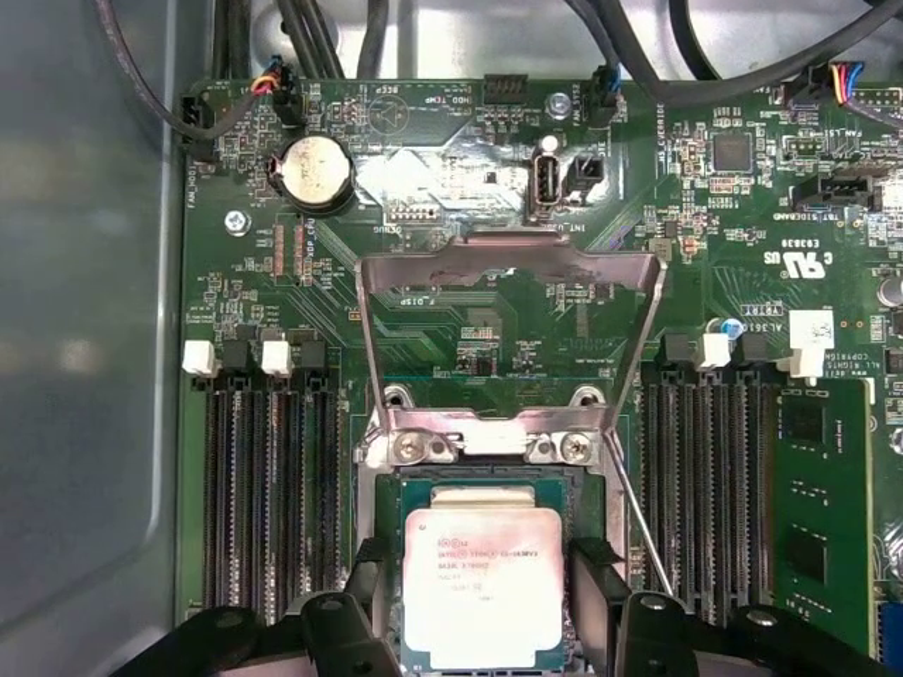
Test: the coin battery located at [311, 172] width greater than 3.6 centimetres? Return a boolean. false
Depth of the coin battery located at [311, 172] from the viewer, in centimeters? about 16 centimetres
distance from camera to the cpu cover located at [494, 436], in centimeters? about 16 centimetres
